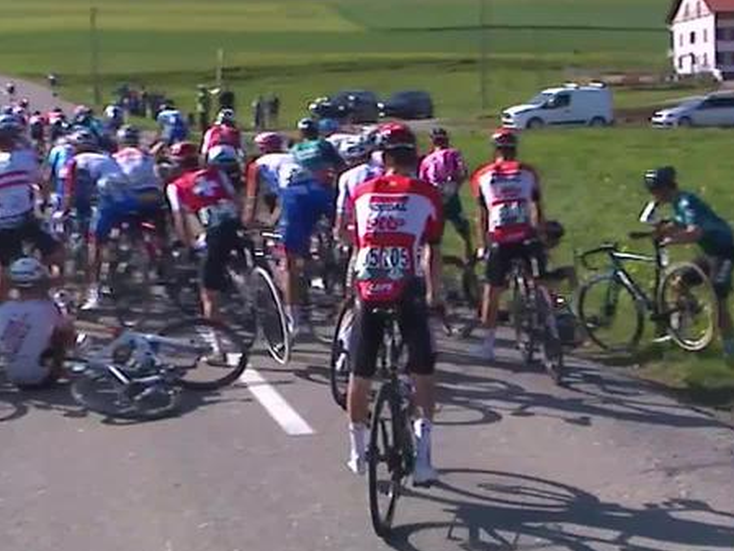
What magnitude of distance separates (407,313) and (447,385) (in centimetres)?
331

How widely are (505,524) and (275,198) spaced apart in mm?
8372

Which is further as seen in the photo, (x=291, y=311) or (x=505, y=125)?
(x=505, y=125)

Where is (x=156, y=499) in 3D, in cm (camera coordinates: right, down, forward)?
(-102, 109, 807)

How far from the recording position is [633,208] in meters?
23.9

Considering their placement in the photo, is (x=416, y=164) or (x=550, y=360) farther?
(x=550, y=360)

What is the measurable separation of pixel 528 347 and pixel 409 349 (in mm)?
4018

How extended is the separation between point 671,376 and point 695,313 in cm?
100

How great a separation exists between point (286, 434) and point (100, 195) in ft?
17.6

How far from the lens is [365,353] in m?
7.92

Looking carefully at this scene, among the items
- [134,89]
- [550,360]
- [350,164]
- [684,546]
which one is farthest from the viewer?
[134,89]

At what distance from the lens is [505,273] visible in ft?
39.3

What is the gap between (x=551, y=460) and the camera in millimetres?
8735

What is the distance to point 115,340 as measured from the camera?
430 inches

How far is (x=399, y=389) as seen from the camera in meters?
7.85

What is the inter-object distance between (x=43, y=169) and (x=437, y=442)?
8.68 metres

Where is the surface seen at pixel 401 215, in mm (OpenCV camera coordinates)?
(168, -295, 7925)

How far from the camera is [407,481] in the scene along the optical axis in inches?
323

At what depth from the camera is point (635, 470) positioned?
27.7 ft

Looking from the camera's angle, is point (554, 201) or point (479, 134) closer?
point (554, 201)

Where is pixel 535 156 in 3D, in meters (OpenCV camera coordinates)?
(4.03, -2.86, 38.59)

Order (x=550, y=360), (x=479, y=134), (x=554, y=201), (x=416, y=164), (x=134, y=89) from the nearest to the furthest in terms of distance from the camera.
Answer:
(x=416, y=164) → (x=550, y=360) → (x=554, y=201) → (x=479, y=134) → (x=134, y=89)

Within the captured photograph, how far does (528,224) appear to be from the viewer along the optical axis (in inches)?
466
